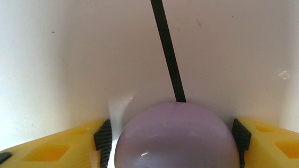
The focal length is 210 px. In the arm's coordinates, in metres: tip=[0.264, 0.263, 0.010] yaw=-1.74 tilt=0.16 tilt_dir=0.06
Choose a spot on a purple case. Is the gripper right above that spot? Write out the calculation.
Purple case: pixel (174, 141)
Spot straight below the gripper: (170, 130)
Offset right in the image ≈ 0.002 m
Offset up in the image ≈ 0.011 m (measured parallel to the ground, though from here the point appears below the landing spot)
Image right, in the arm's axes = (cos(yaw), sin(yaw)) = (cos(-1.74), sin(-1.74)) = (-0.168, -0.986)
Image up, in the arm's axes = (-sin(yaw), cos(yaw)) = (0.986, -0.168)
Move = offset right × image right + offset up × image up = 0.002 × (-0.168, -0.986) + 0.011 × (0.986, -0.168) = (0.011, -0.004) m
Target = tip + move = (0.264, 0.263) + (0.011, -0.004) = (0.275, 0.259) m
Distance to move = √(0.011² + (-0.004)²) = 0.012 m
Lined up (within 0.02 m)? 0.012 < 0.02, so yes
